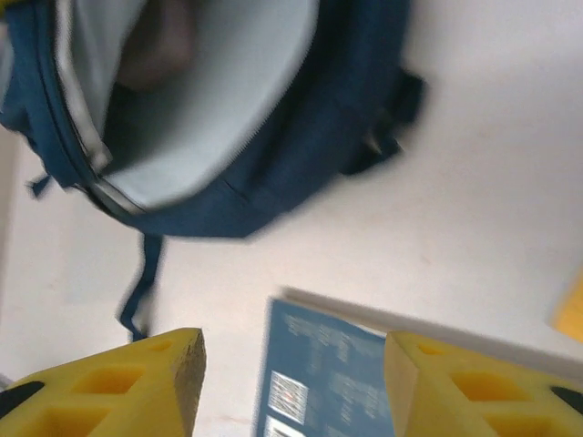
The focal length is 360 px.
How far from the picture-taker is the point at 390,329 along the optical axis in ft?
0.68

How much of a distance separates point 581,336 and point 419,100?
5.69 inches

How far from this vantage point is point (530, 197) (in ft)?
0.58

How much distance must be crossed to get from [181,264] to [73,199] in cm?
24.1

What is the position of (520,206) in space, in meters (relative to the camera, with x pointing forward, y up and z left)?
(0.180, 0.006, -0.117)

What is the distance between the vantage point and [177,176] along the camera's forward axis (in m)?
0.22

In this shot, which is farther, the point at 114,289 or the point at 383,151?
the point at 114,289

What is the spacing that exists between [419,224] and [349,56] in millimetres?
100

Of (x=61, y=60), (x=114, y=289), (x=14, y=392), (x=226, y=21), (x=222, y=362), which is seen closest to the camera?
(x=14, y=392)

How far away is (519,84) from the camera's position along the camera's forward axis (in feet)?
0.61

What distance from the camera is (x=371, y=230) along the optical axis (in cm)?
22.5

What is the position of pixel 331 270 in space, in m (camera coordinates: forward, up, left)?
(0.237, -0.035, -0.027)

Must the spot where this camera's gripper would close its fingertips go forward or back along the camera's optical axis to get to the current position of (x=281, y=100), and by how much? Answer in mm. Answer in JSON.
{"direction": "forward", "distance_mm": 94}

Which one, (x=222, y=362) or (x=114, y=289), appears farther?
(x=114, y=289)

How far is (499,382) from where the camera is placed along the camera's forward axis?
0.07m

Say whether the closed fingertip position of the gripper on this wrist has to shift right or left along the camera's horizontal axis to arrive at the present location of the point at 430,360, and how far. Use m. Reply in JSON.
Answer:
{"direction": "right", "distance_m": 0.028}

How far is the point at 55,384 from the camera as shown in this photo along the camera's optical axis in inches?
2.51

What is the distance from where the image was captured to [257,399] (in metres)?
0.25

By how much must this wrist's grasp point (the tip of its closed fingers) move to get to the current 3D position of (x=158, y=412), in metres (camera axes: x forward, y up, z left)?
(-0.028, -0.003, 0.026)

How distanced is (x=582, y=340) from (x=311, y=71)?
0.17 m

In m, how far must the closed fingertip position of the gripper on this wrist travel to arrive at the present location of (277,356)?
0.16

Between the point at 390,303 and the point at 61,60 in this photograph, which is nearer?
the point at 61,60

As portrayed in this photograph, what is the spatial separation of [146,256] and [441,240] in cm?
26.8

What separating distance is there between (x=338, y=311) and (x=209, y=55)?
0.18 m

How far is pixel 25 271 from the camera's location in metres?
0.53

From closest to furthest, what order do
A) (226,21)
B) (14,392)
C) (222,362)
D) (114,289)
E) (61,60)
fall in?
(14,392) → (61,60) → (226,21) → (222,362) → (114,289)

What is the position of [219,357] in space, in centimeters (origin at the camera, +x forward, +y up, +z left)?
(28.5, -11.1, 5.6)
